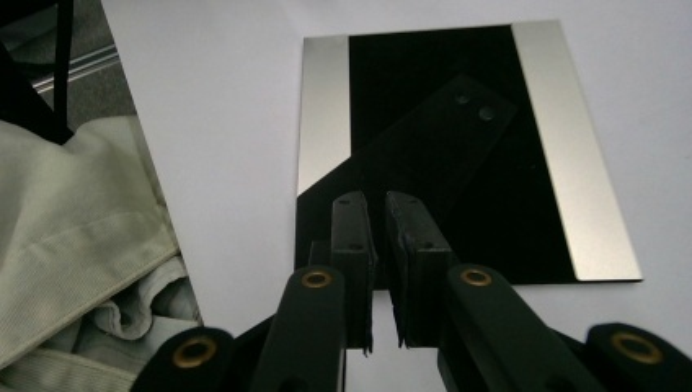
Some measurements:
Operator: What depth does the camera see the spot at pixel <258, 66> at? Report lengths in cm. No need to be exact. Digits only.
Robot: 23
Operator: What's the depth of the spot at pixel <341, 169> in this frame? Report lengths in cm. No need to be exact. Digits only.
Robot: 19
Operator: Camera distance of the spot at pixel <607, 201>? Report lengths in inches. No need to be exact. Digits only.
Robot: 7
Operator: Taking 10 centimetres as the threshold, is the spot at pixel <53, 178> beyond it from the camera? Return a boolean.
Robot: True
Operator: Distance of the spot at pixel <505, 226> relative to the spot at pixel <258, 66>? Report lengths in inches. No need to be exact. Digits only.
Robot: 7
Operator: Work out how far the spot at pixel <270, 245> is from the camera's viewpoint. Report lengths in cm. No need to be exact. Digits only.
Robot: 18
